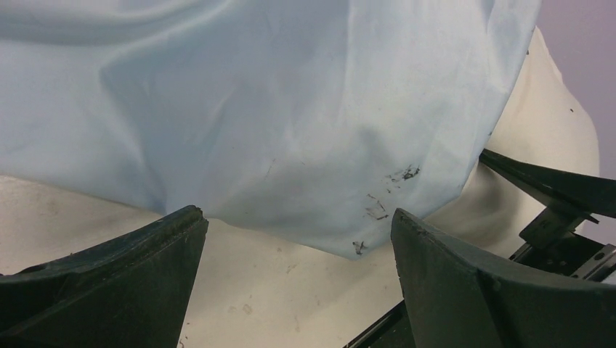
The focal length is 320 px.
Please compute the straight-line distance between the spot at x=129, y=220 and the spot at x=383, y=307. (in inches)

About 13.8 inches, straight-line.

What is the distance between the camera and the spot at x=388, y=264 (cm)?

I'd say 44.5 centimetres.

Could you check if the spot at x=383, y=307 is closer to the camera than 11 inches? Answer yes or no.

No.

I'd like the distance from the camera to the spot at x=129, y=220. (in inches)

About 9.1 inches from the camera.

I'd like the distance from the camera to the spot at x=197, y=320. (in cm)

The camera is 26.6 centimetres from the spot at x=197, y=320.

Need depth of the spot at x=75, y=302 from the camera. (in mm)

68 millimetres, roughly.

